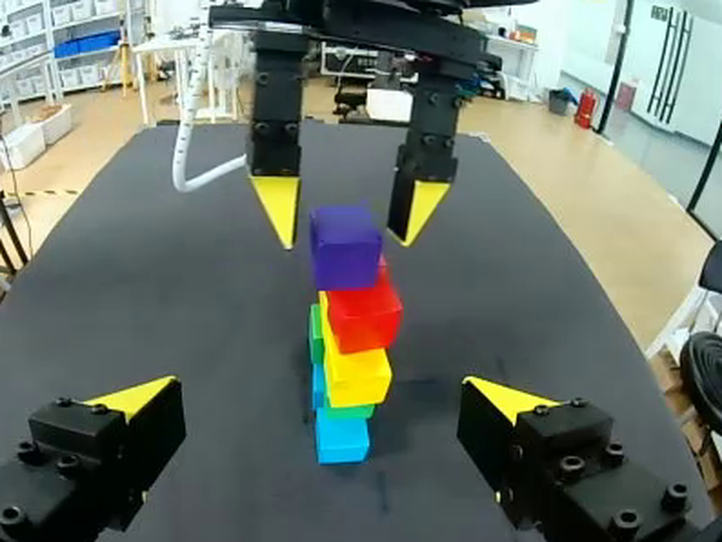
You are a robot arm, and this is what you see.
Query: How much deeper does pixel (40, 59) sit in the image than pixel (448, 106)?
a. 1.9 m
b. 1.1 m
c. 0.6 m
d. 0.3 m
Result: a
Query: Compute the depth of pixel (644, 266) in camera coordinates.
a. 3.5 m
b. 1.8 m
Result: b
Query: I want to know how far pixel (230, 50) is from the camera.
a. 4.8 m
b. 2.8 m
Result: b
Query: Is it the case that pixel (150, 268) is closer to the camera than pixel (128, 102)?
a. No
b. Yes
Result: b
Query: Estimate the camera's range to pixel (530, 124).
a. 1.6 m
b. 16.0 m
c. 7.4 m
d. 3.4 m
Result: d
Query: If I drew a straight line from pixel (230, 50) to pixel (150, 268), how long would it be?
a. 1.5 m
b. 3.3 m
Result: b
